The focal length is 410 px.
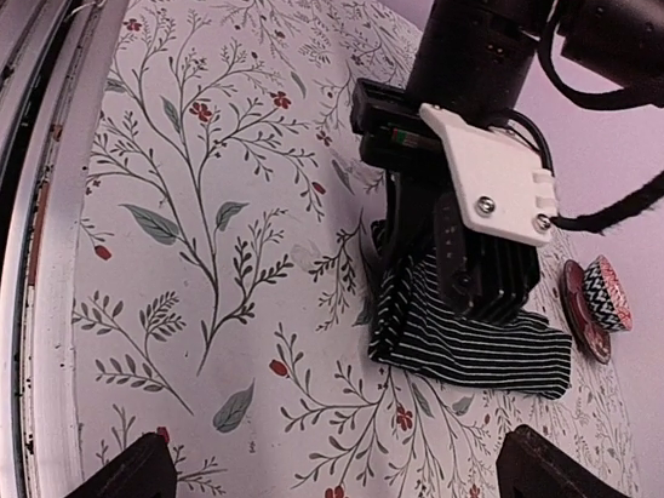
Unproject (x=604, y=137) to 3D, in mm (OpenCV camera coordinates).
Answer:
(479, -195, 601)

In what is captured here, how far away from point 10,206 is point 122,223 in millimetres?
60

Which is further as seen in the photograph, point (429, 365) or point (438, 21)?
point (429, 365)

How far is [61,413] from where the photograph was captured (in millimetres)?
131

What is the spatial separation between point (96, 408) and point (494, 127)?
0.215 metres

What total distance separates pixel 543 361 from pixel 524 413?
5.4 centimetres

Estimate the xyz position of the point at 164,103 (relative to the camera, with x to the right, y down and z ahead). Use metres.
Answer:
(-0.105, -0.091, 0.233)

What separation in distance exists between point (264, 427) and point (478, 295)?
121 millimetres

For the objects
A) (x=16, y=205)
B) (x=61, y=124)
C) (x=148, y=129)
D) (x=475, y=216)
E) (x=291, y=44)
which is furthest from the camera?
(x=291, y=44)

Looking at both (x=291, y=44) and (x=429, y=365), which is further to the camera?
(x=291, y=44)

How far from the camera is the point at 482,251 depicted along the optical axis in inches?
5.15

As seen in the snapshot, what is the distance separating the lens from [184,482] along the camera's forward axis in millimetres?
149

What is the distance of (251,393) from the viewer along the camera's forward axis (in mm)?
189

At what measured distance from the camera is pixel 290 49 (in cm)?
35.1

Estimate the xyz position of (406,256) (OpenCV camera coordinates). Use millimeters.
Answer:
(43, 4, 238)

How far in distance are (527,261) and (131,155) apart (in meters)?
0.199

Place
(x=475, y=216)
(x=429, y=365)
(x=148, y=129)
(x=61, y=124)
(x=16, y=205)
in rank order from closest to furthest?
(x=475, y=216) < (x=16, y=205) < (x=61, y=124) < (x=148, y=129) < (x=429, y=365)

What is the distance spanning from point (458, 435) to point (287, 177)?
215 mm

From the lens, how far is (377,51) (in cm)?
47.3

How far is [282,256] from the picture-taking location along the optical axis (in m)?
0.240

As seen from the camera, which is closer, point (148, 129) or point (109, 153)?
point (109, 153)

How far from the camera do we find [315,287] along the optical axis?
244 millimetres

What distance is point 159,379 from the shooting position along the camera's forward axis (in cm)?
16.4
